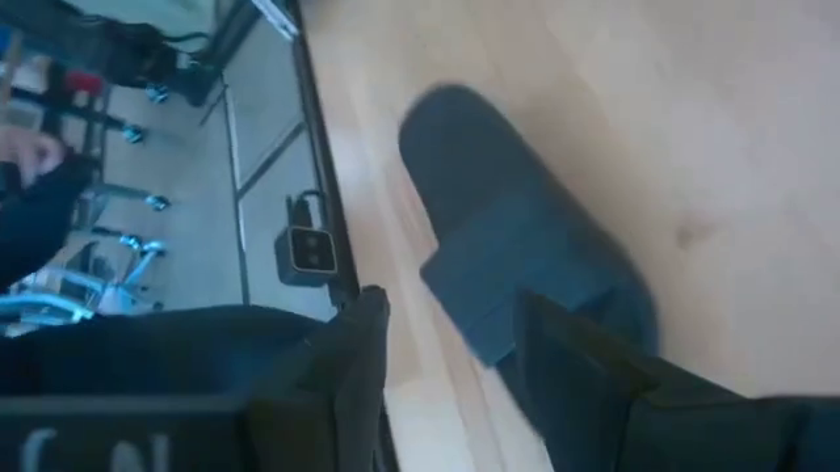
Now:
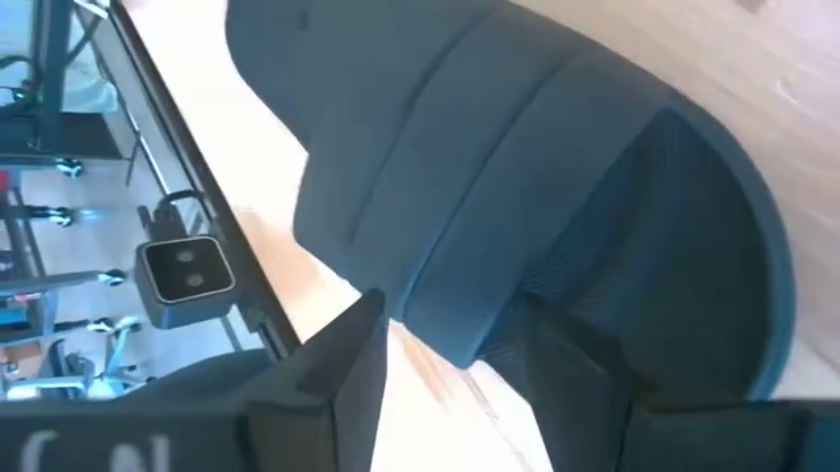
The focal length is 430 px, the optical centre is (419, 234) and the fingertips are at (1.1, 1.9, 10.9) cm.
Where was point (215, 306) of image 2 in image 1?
[318, 280]
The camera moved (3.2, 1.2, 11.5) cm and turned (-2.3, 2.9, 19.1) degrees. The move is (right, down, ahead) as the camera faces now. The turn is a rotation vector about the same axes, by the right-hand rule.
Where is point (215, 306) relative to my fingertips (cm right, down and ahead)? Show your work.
Match in image 1: (318, 280)
Lens distortion: small
With the camera's turn undone = (318, 280) rotated by (2.3, -2.9, -19.1) degrees = (314, 298)
Disparity in x = 314 − 215 = 99 px
Pixels from centre = 314 − 419 = -105 px
Depth = (focal length × move right − pixels from centre × move ahead) ÷ disparity = (430 × 3.2 − (-105) × 11.5) ÷ 99 = (1376 − (-1207.5)) ÷ 99 = 2583.5 ÷ 99 = 26.1 cm
Right of the camera = (x − centre x) × depth ÷ focal length = (215 − 419) × 26.1 ÷ 430 = -12.4 cm
Down from the camera = (y − centre y) × depth ÷ focal length = (306 − 234) × 26.1 ÷ 430 = 4.4 cm
Offset = (right, down, depth) − fingertips = (-12.4, 4.4, 26.1) − (1.1, 1.9, 10.9) = (-13.5, 2.5, 15.2) cm
Between the fingers? no
